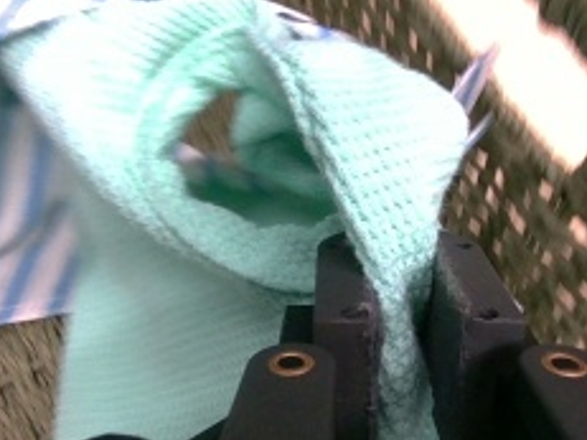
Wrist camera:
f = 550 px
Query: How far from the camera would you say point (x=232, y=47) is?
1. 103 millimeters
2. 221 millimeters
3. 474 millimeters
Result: 1
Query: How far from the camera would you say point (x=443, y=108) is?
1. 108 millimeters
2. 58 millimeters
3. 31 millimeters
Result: 1
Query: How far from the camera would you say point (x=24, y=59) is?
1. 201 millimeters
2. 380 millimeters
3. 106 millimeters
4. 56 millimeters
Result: 3
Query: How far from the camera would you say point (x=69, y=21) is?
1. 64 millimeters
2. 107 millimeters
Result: 2
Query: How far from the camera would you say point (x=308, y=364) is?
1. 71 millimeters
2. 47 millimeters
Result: 1
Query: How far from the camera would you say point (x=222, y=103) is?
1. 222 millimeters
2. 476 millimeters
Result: 1
